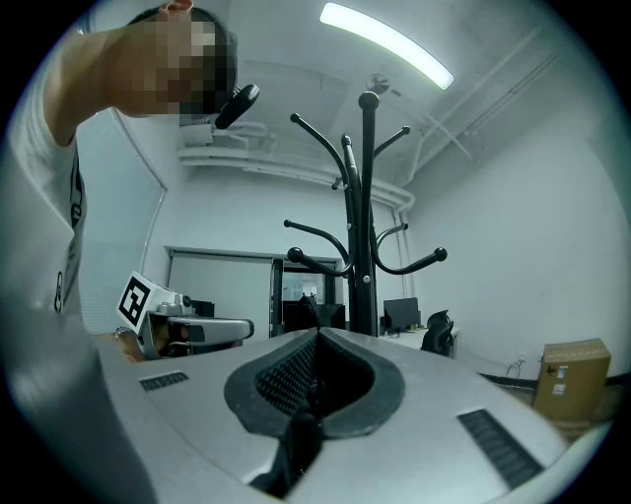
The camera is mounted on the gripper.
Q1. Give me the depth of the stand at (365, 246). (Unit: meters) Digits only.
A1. 0.239

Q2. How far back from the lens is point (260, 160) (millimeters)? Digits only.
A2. 1627

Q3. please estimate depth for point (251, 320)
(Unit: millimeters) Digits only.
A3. 1542

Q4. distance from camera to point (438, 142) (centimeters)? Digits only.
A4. 165.8

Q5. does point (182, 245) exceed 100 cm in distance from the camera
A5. yep

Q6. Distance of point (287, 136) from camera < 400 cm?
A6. yep

